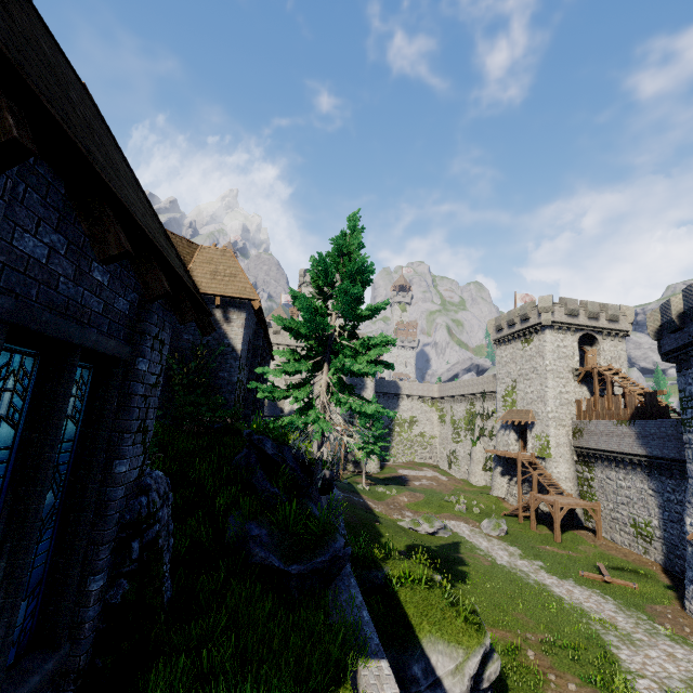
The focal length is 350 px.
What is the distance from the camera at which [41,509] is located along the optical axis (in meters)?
3.54

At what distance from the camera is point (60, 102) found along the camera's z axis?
3244mm

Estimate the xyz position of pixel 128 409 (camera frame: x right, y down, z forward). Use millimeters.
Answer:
(-3220, 935, 5113)

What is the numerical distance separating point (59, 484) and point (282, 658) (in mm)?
4171

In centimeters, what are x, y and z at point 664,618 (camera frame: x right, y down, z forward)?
(1644, 1409, 1792)

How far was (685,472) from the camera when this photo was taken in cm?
2277

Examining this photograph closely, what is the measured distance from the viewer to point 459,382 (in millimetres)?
61469

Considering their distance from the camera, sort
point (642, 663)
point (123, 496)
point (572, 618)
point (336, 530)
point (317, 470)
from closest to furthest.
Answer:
point (123, 496) → point (336, 530) → point (317, 470) → point (642, 663) → point (572, 618)

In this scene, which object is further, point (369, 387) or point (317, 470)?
point (369, 387)

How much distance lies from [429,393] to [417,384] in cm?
300

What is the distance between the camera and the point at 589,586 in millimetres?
21188

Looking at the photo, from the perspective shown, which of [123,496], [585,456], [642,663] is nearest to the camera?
[123,496]

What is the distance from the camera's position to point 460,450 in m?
59.5

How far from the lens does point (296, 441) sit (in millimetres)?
10203

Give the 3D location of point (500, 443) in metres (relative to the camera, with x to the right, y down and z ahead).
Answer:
(19.43, 12.20, 43.62)

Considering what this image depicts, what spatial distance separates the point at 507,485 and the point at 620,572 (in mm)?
19782

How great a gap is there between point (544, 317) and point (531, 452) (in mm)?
14731

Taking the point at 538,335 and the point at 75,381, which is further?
the point at 538,335

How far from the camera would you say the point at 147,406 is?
222 inches

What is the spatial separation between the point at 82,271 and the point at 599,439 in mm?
38659

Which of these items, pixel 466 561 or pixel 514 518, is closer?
pixel 466 561

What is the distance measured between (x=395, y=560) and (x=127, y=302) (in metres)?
13.0

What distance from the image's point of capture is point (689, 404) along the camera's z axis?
778 inches
